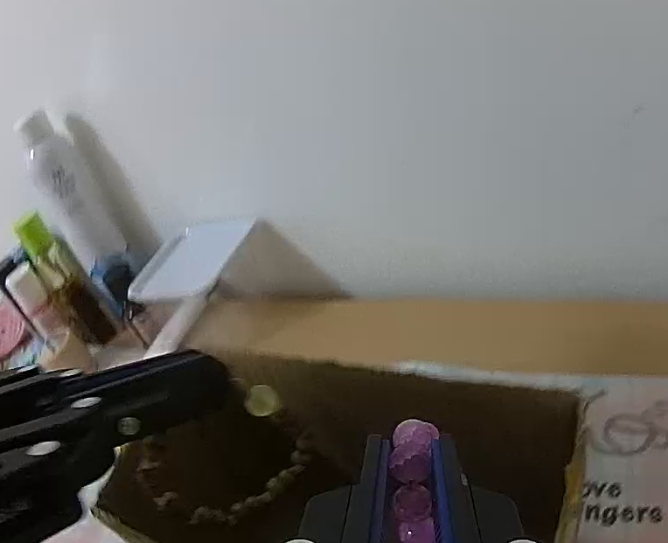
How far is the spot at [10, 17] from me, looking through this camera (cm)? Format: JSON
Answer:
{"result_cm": 41.1}
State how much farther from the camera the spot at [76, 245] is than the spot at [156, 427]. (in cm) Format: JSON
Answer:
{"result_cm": 33.9}
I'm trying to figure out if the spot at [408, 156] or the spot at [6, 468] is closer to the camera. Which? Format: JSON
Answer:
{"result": "spot at [6, 468]"}
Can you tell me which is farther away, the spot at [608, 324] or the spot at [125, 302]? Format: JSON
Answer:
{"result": "spot at [125, 302]"}
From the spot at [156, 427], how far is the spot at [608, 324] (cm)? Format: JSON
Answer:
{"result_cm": 29.8}
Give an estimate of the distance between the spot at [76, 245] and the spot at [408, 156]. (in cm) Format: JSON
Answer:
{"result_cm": 33.3}
